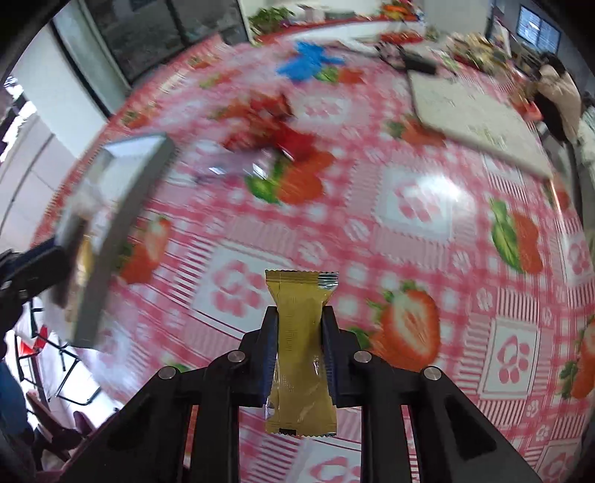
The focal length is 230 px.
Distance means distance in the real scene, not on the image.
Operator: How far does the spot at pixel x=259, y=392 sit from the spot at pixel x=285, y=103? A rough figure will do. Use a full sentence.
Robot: The distance of the spot at pixel x=285, y=103 from the spot at pixel x=259, y=392 is about 11 inches.
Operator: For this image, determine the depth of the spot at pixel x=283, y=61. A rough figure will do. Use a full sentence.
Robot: The scene depth at the spot at pixel x=283, y=61 is 13 inches.
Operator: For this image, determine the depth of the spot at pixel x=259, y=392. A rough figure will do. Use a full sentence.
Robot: The photo places the spot at pixel x=259, y=392 at a depth of 3 inches.
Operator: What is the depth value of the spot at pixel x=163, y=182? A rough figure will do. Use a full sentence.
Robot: The spot at pixel x=163, y=182 appears at a camera distance of 9 inches.
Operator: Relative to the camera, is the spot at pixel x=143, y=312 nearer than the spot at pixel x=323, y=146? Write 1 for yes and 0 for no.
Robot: 1
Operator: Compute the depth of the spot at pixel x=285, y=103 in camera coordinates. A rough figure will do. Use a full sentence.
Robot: From the viewpoint of this photo, the spot at pixel x=285, y=103 is 9 inches away.
